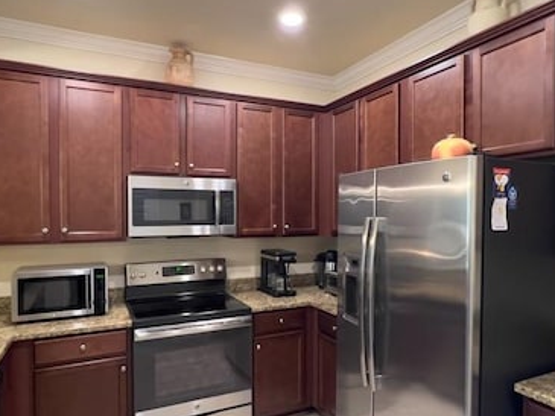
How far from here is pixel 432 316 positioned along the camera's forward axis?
1612 millimetres

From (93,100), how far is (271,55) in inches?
55.6

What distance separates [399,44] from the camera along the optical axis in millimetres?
2989

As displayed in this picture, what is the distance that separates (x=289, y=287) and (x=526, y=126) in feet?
6.58

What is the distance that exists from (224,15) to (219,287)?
1958 millimetres

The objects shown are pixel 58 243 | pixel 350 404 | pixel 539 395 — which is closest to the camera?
pixel 539 395

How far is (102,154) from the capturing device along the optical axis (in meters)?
2.63

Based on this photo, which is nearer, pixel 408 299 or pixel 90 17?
pixel 408 299

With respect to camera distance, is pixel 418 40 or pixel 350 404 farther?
pixel 418 40

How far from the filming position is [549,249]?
5.27 feet

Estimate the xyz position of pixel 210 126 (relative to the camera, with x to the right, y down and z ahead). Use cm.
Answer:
(-49, -59, 296)

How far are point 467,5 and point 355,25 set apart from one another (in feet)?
2.28

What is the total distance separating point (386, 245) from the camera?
1.85 meters

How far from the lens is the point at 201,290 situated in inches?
122

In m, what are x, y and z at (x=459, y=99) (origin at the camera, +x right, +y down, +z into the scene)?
(0.97, -0.57, 2.11)

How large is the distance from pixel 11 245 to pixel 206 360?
1.44m

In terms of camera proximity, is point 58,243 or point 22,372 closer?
point 22,372

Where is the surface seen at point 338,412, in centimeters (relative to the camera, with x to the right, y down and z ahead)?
(36, 121, 228)

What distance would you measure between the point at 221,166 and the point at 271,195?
455mm

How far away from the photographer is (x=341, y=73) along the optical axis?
12.0 ft

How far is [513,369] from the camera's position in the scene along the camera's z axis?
1527 millimetres

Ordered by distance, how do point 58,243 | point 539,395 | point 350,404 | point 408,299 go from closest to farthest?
point 539,395
point 408,299
point 350,404
point 58,243

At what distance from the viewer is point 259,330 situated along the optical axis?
2.76 meters
